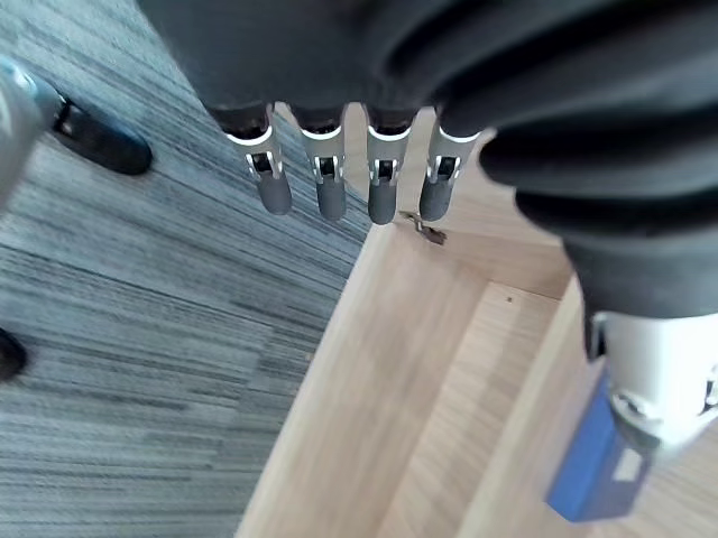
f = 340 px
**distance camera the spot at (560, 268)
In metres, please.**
0.484 m

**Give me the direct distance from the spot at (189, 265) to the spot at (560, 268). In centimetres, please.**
59.2 cm

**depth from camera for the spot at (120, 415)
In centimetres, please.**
58.6 cm

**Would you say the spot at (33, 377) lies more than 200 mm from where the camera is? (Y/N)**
Y

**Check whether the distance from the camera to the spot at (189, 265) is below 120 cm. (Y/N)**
Y

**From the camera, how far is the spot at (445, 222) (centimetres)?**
55.0 cm

